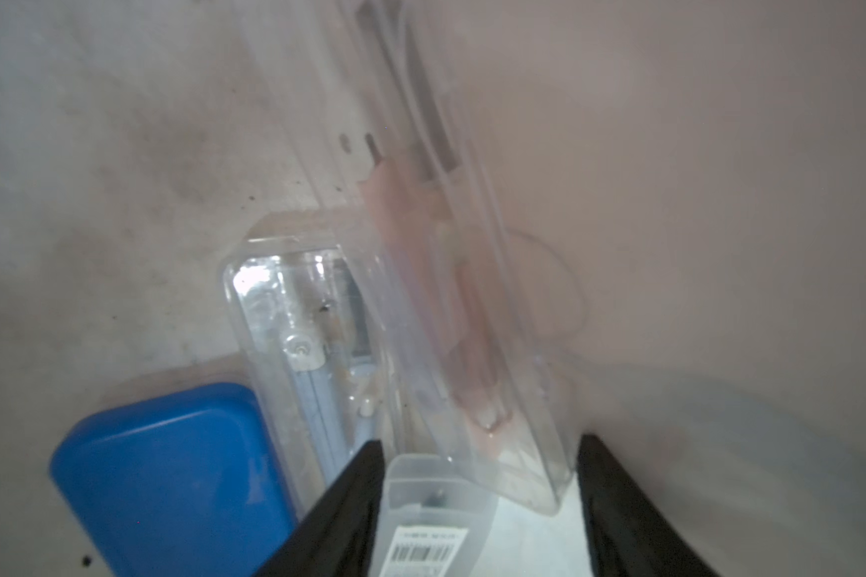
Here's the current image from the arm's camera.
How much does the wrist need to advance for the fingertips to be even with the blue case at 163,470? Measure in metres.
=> Roughly 0.016 m
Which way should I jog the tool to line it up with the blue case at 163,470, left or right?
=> Left
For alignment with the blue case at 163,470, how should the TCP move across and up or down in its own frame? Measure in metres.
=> Left 0.113 m, down 0.026 m
